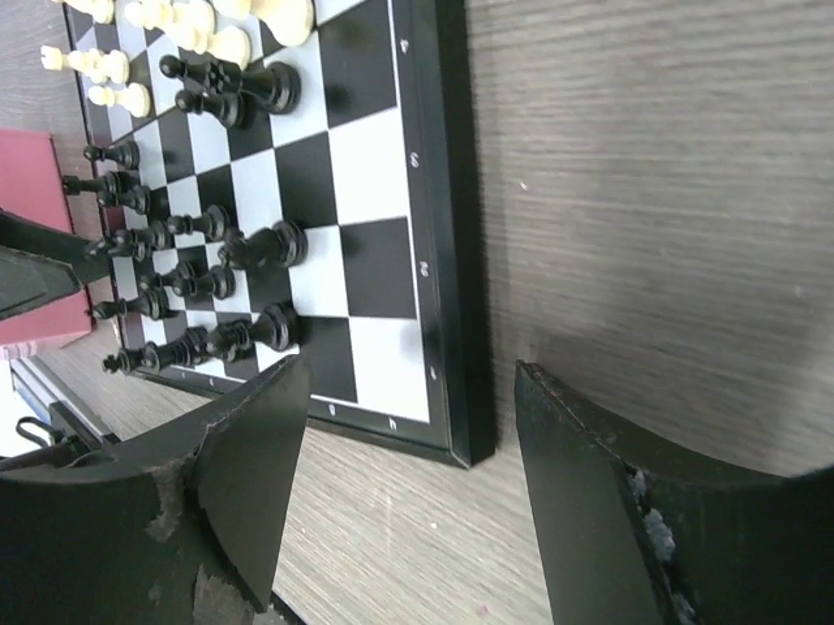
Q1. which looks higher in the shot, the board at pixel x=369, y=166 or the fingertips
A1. the board at pixel x=369, y=166

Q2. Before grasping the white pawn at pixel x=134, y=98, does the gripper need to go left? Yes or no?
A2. yes

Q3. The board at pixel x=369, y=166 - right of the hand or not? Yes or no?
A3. no

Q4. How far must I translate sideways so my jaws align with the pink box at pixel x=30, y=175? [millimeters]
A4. left 302 millimeters

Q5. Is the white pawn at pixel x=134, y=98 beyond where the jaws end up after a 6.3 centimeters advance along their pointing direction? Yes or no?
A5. yes

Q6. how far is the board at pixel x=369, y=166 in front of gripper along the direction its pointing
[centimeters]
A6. approx. 5.4 centimeters

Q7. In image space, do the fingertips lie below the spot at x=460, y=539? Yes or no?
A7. no

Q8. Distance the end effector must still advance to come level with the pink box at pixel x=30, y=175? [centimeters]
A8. approx. 25.2 centimeters

